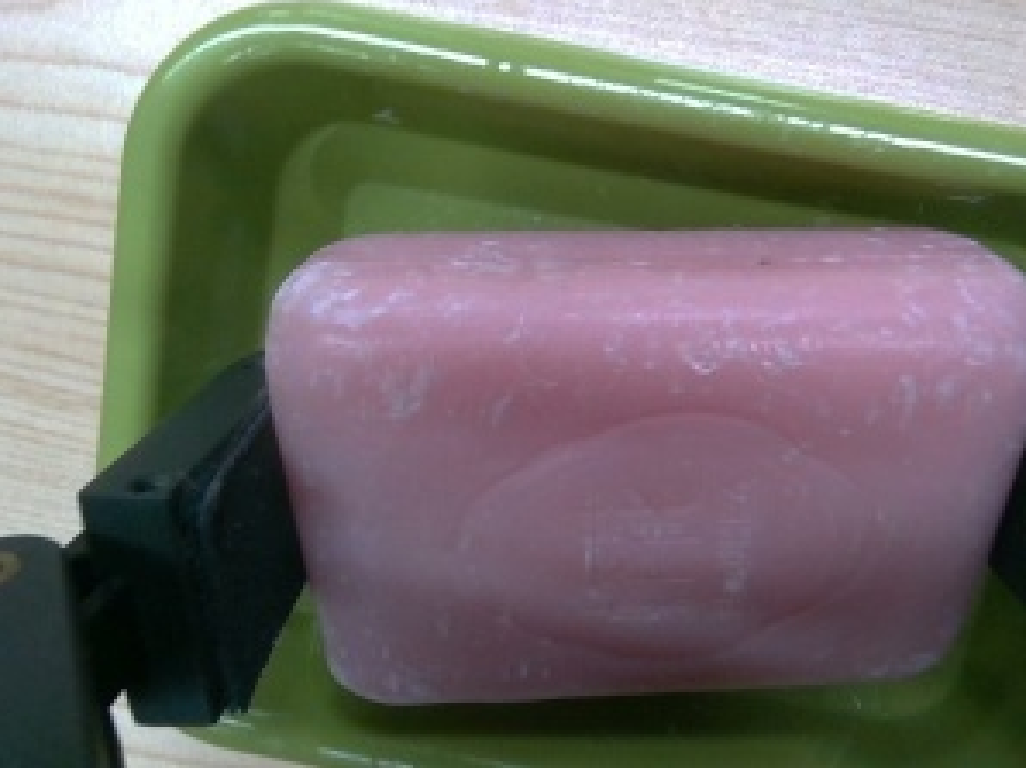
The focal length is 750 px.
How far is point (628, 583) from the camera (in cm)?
7.5
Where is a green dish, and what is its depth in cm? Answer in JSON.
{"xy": [339, 122], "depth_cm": 10.0}
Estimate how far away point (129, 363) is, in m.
0.087
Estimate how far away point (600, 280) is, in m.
0.067
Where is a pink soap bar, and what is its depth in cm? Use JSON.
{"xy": [652, 442], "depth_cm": 6.9}
